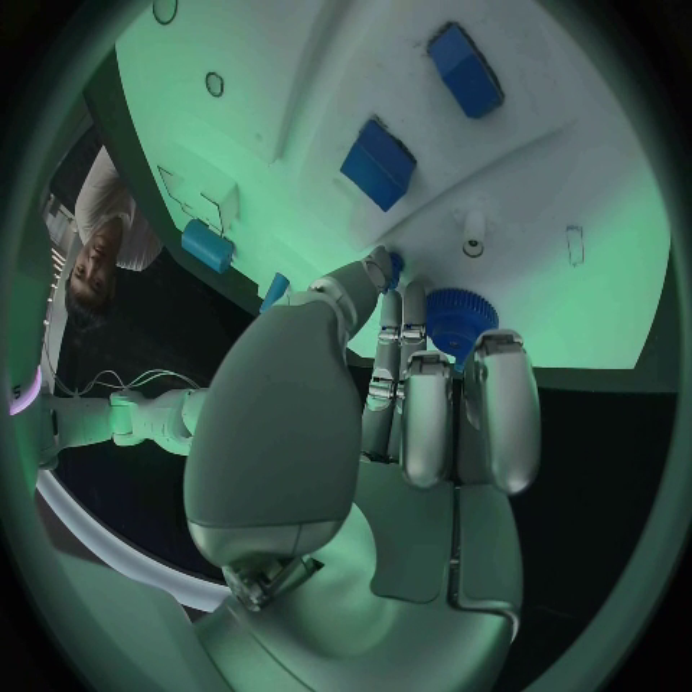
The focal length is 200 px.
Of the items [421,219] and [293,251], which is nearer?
[421,219]

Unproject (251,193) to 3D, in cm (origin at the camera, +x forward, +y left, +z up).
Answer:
(11.5, 7.0, 8.8)

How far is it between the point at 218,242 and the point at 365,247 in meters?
0.176

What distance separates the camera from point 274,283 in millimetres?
177

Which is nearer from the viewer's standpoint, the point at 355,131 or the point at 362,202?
the point at 355,131

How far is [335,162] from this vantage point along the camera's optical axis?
0.072 m

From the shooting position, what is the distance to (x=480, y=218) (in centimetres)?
6.7

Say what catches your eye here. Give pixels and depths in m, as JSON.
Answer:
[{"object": "blue gear", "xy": [462, 316], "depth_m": 0.112}]

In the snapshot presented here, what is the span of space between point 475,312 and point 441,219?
5.2 centimetres

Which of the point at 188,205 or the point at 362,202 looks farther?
the point at 188,205

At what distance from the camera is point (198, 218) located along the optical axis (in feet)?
0.511

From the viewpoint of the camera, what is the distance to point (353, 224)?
0.098m

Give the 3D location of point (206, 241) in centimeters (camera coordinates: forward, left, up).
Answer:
(17.2, 15.7, 9.3)

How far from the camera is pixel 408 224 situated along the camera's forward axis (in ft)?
0.298

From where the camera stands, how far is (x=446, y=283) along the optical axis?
0.113 m

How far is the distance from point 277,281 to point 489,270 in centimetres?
17.1

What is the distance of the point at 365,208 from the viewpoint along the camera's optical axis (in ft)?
0.282

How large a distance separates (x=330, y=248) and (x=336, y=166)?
6.4cm
